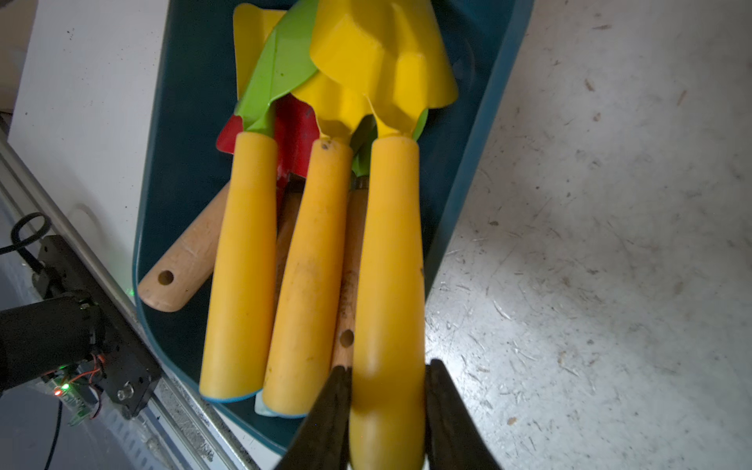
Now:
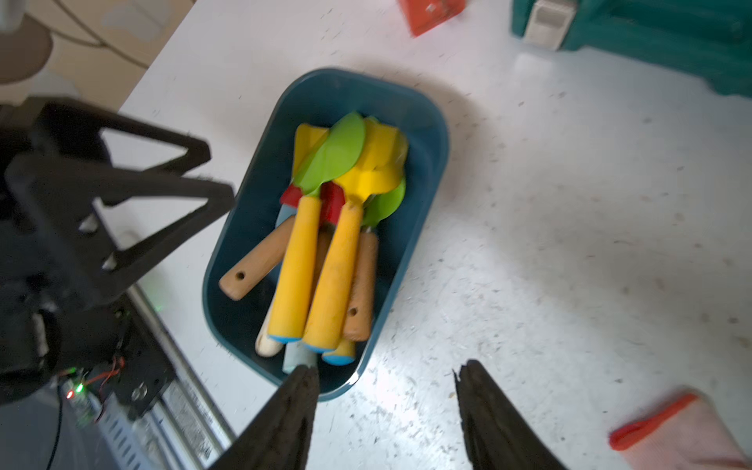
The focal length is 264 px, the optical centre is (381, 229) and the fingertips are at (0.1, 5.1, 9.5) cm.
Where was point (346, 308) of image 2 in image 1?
[333, 333]
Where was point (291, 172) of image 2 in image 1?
[236, 89]
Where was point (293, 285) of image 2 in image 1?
[233, 306]
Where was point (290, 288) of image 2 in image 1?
[227, 312]
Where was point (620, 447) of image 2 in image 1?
out of view
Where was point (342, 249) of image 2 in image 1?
[315, 230]
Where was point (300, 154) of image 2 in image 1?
[249, 57]
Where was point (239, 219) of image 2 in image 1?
[166, 180]
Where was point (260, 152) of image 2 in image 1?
[167, 74]
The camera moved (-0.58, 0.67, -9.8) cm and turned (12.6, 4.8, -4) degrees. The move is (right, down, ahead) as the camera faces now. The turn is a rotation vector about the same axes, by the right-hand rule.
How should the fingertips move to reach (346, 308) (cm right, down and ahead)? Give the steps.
In image 1: (333, 333)
Lens distortion: small
Corrected for the turn = (333, 333) rotated by (-12.6, -4.8, 4) degrees = (292, 406)
Disparity in y = 406 - 308 = 98 px
Pixels from centre = 406 - 229 = 177 px
Depth = (focal length · move down - pixels from centre · move ahead) / disparity = (264 · 0.67 - 177 · (-9.8)) / 98 = (176.88 - (-1734.6)) / 98 = 1911.48 / 98 = 19.5 cm
Right of the camera ≈ -2.6 cm
Down from the camera ≈ 5.4 cm
Offset = (right, down, depth) - fingertips = (-2.6, 5.4, 19.5) - (0.1, 5.1, 9.5) = (-2.7, 0.3, 10.0) cm
Between the fingers? no
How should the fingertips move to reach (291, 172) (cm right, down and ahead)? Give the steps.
In image 1: (236, 89)
Lens distortion: small
Corrected for the turn = (236, 89) rotated by (-12.6, -4.8, 4) degrees = (229, 142)
Disparity in x = 229 - 291 = -62 px
Pixels from centre = 229 - 381 = -152 px
Depth = (focal length · move right - pixels from centre · move ahead) / disparity = (264 · (-0.58) - (-152) · (-9.8)) / (-62) = (-153.12 - 1489.6) / (-62) = -1642.72 / (-62) = 26.5 cm
Right of the camera ≈ -9.1 cm
Down from the camera ≈ -5.3 cm
Offset = (right, down, depth) - fingertips = (-9.1, -5.3, 26.5) - (0.1, 5.1, 9.5) = (-9.2, -10.4, 17.0) cm
Between the fingers? no
